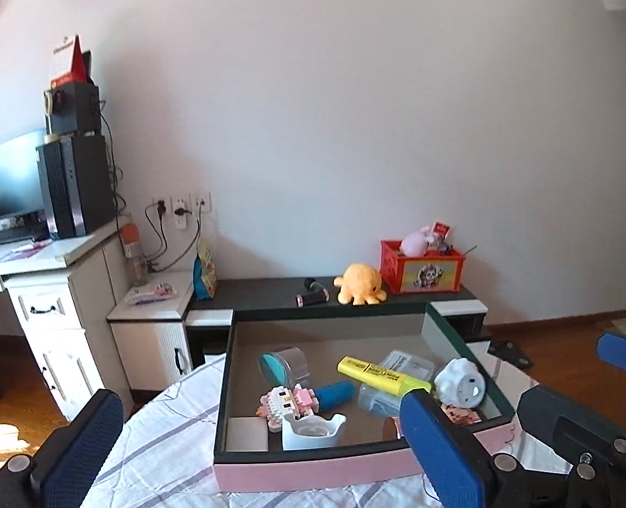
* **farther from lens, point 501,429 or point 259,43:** Point 259,43.
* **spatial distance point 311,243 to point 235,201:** 37.0 centimeters.
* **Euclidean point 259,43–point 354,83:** 42.1 centimeters.
